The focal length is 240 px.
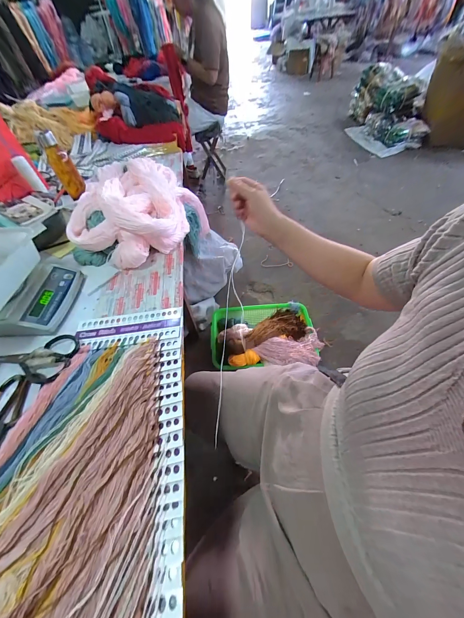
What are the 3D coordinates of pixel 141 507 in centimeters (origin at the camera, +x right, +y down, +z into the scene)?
(-12.6, 27.9, 33.8)

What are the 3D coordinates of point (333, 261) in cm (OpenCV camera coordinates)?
(19.8, -9.2, 46.8)

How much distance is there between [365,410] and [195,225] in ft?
2.47

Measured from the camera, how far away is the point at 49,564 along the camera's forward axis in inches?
11.85

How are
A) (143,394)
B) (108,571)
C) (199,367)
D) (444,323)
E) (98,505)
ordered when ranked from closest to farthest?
(444,323) < (108,571) < (98,505) < (143,394) < (199,367)

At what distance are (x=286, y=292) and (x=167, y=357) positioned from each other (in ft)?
3.37

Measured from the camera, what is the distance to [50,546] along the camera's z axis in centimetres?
31.1

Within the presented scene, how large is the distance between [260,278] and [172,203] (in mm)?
898

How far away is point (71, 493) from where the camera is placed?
13.55 inches

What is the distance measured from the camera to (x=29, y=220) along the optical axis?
0.68 metres

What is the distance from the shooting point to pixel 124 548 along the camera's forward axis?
0.31 m

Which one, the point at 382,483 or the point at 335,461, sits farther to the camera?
the point at 335,461

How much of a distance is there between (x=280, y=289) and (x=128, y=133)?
43.72 inches

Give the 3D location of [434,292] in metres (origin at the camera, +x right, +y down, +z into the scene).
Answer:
(0.193, -0.015, 0.230)

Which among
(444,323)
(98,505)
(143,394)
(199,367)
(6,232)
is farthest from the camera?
(199,367)

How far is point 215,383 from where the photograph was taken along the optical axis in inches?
25.32

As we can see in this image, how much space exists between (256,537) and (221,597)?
0.11 meters

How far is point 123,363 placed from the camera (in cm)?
47.4

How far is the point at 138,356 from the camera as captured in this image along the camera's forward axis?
1.579 feet

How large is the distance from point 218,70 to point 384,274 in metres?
2.62

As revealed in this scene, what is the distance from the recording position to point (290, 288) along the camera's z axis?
139.8 cm

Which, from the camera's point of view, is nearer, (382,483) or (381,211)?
(382,483)

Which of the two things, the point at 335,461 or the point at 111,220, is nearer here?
the point at 335,461
